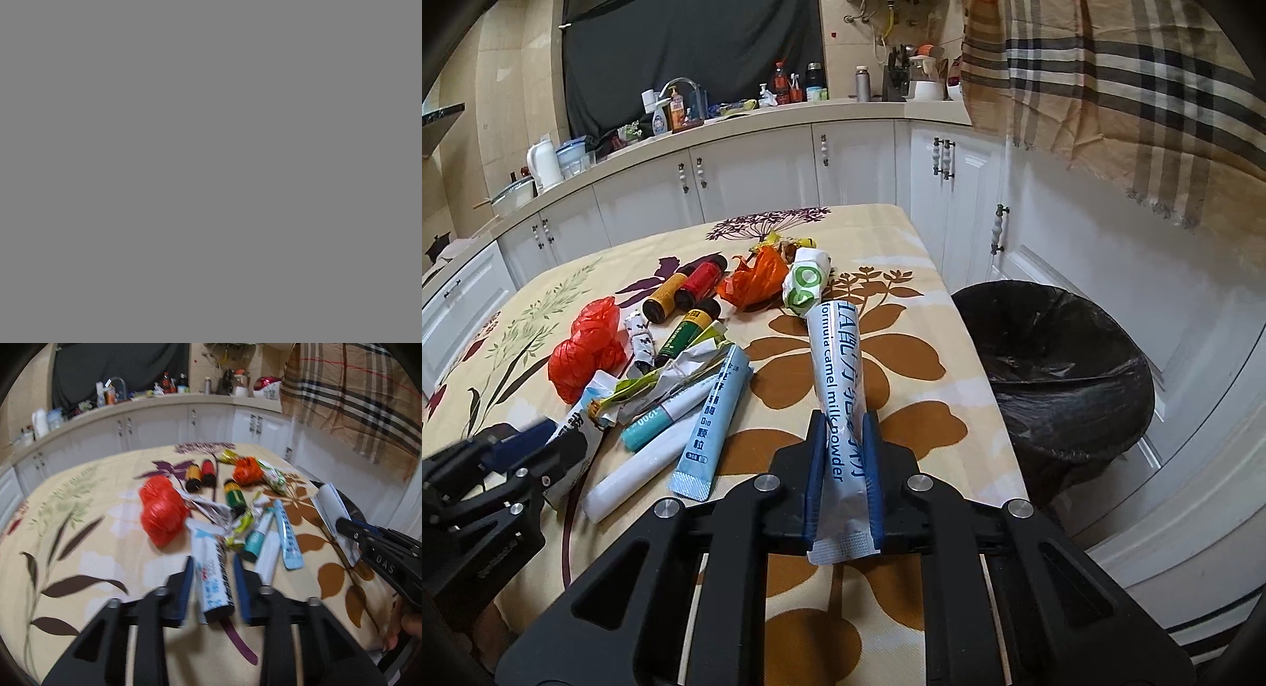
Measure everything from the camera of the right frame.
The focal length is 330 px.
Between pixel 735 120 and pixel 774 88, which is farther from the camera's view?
pixel 774 88

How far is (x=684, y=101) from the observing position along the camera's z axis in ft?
3.78

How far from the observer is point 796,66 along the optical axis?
3.878ft

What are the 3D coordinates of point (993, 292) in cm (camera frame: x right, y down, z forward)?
(19.1, -6.1, 38.8)

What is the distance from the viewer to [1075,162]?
11.96 inches

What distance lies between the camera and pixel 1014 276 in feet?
2.05

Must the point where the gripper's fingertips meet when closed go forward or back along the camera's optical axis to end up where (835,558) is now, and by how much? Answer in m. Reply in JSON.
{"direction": "back", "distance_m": 0.035}

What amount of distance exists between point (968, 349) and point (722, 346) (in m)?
0.15

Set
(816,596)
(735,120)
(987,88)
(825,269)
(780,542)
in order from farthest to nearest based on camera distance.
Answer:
1. (735,120)
2. (987,88)
3. (825,269)
4. (816,596)
5. (780,542)

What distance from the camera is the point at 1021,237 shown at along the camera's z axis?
1.865 feet

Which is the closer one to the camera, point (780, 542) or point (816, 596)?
point (780, 542)

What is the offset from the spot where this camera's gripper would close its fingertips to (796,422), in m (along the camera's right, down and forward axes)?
(-0.026, 0.006, 0.034)

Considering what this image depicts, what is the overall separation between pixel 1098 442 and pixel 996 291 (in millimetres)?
230

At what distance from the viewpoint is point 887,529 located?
0.207ft

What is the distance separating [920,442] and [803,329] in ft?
0.37

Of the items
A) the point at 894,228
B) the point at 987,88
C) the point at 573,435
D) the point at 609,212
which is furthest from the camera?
the point at 609,212

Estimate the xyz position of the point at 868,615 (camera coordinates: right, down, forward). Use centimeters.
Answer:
(0.8, 10.2, 8.8)

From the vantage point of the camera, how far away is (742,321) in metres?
0.23

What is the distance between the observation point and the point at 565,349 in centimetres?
16.2

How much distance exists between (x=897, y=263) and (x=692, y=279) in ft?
0.59

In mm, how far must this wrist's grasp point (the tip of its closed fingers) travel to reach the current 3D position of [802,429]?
39

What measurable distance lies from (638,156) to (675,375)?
1131 mm

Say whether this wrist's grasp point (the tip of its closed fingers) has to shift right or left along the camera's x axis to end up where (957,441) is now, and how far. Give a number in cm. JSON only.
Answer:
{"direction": "right", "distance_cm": 5.2}

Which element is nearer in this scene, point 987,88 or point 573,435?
point 573,435

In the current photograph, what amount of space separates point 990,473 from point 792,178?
3.718 feet

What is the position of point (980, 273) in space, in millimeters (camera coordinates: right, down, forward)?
(343, -167, 766)

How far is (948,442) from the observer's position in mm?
144
